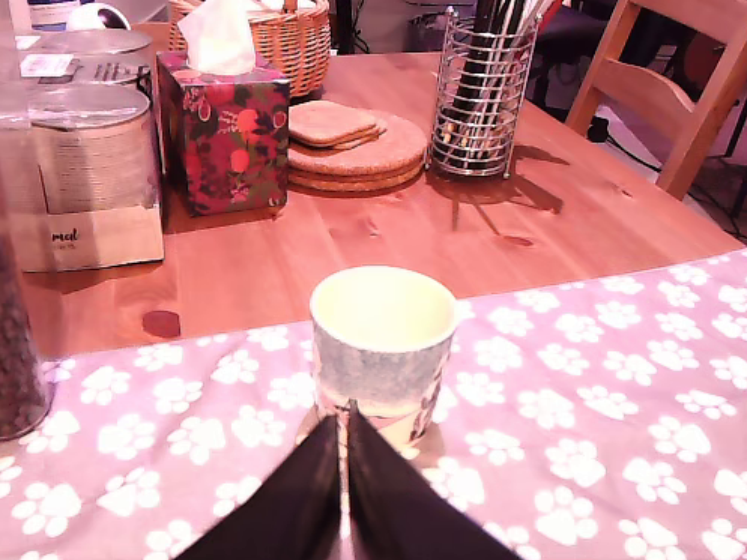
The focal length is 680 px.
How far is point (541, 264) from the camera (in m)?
0.572
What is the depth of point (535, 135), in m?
0.833
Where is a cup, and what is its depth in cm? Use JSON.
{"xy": [385, 320], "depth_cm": 42.0}
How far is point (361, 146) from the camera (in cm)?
70.4
